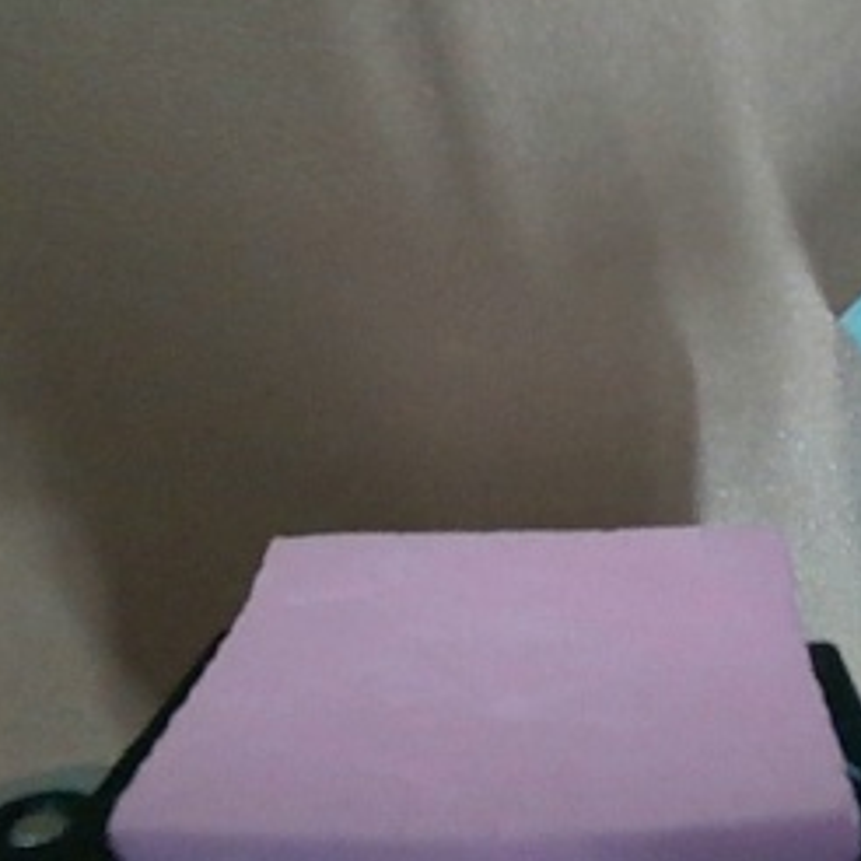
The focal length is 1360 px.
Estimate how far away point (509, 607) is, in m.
0.14
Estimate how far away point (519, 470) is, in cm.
18.1
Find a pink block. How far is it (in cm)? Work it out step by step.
Location: (488, 796)
Endpoints: (127, 792), (848, 792)
Size in the image = 848 - 127 = 721 px
Real size ≈ 6.2 cm
Depth = focal length × real size / size in the image = 1360 × 6.2 / 721 = 11.7 cm
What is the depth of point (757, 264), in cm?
17.9
